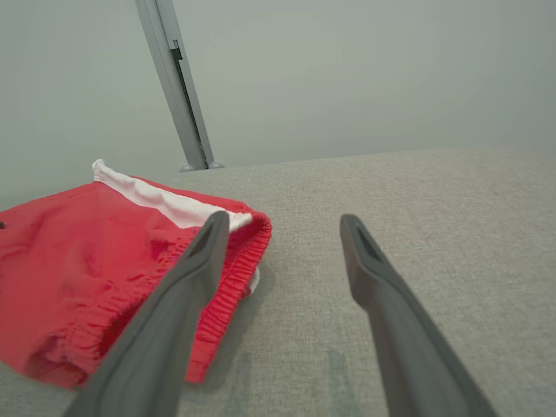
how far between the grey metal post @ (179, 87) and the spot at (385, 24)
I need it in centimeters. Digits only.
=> 41.3
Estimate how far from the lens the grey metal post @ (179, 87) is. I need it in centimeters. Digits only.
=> 57.8
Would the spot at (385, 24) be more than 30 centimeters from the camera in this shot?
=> Yes
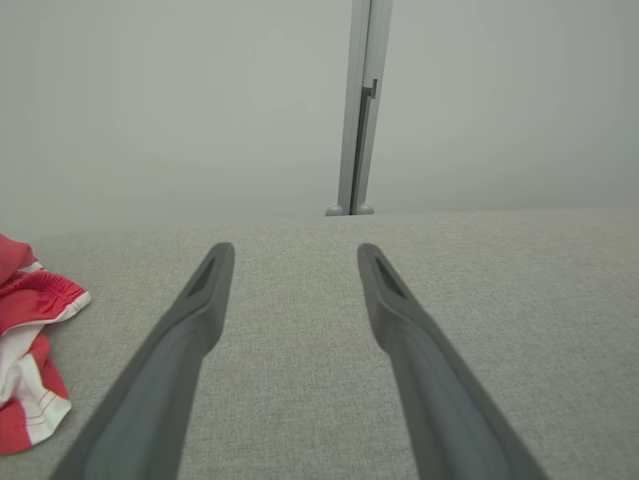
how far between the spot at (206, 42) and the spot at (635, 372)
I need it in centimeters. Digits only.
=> 66.4
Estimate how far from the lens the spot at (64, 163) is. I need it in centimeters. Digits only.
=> 59.1
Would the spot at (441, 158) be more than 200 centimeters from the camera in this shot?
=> No
